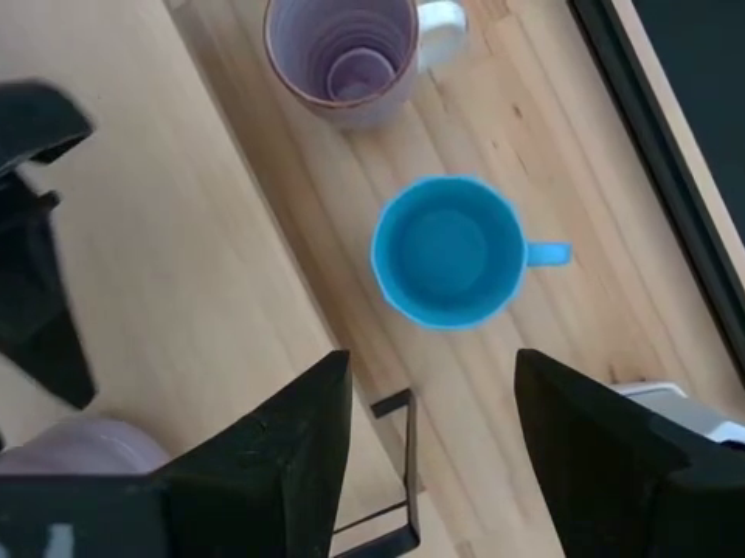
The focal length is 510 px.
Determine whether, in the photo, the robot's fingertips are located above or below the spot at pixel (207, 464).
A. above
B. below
A. above
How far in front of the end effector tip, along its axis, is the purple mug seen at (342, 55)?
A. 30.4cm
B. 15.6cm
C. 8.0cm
A. 30.4cm
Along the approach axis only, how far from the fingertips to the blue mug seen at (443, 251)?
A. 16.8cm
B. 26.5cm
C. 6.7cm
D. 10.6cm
B. 26.5cm
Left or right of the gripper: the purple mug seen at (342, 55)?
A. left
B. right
A. left
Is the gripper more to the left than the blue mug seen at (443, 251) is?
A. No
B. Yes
B. Yes
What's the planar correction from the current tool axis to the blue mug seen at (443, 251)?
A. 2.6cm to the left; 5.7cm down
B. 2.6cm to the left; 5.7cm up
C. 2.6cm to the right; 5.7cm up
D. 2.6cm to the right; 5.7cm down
D. 2.6cm to the right; 5.7cm down
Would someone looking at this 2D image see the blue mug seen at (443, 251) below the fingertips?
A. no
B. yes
A. no
